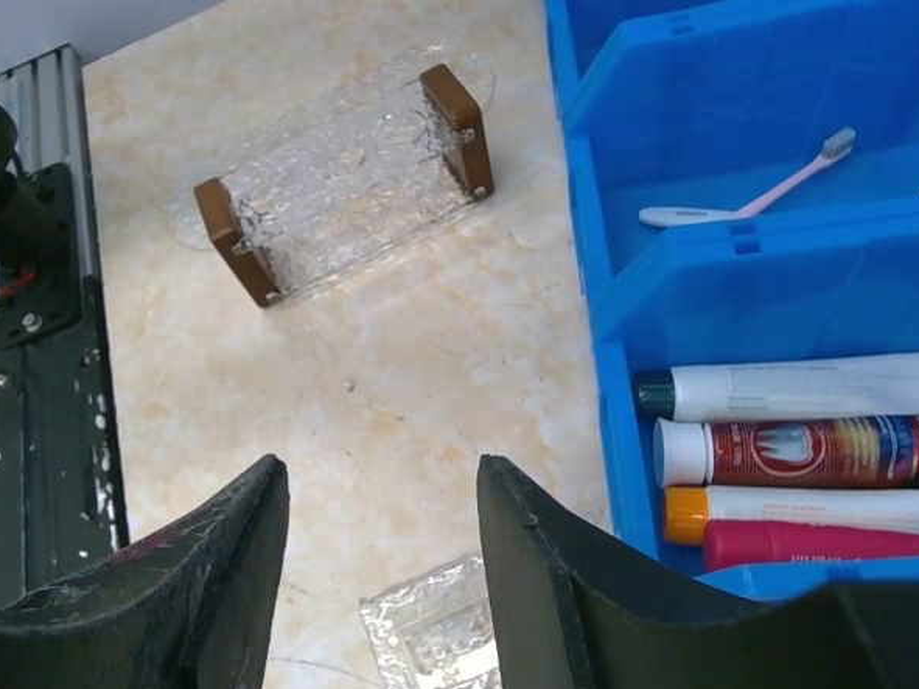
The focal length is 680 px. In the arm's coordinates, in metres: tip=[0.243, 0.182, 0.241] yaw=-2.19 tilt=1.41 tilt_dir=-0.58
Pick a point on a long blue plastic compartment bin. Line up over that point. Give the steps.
Long blue plastic compartment bin: at (871, 271)
Going straight down, the gripper lands at: (487, 645)
Offset right in the picture ≈ 0.188 m
Offset up in the picture ≈ 0.133 m
Picture right, in the arm's axes = (cos(yaw), sin(yaw)) = (cos(-2.19), sin(-2.19)) = (-0.580, -0.814)
Picture up, in the arm's axes = (-sin(yaw), cos(yaw)) = (0.814, -0.580)
Move = offset right · picture right + offset up · picture up = 0.188 · (-0.580, -0.814) + 0.133 · (0.814, -0.580) = (-0.001, -0.230) m
Goal = tip + move = (0.243, 0.182) + (-0.001, -0.230) = (0.242, -0.048) m
Distance to move = √((-0.001)² + (-0.230)²) = 0.230 m
Lined up to begin with (within 0.02 m)? 0.230 ≥ 0.02, so no
